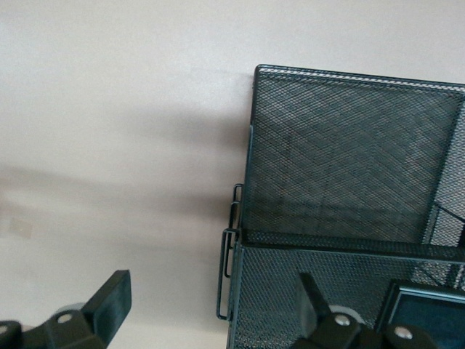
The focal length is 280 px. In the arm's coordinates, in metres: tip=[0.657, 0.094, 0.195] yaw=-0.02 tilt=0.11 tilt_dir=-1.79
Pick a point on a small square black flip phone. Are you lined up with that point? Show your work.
Small square black flip phone: pixel (429, 320)
Where the gripper would land: (227, 188)
Gap right in the image: about 0.175 m
Gap up in the image: about -0.081 m
Image right, in the arm's axes = (cos(yaw), sin(yaw)) = (cos(-0.02), sin(-0.02)) = (1.000, -0.020)
Image up, in the arm's axes = (-sin(yaw), cos(yaw)) = (0.020, 1.000)
Move = gap right * image right + gap up * image up = 0.175 * (1.000, -0.020) + (-0.081) * (0.020, 1.000) = (0.173, -0.085) m
Goal = tip + move = (0.657, 0.094) + (0.173, -0.085) = (0.830, 0.009) m
Distance to move = sqrt(0.173^2 + (-0.085)^2) = 0.193 m
Lined up (within 0.02 m)? 0.193 >= 0.02, so no
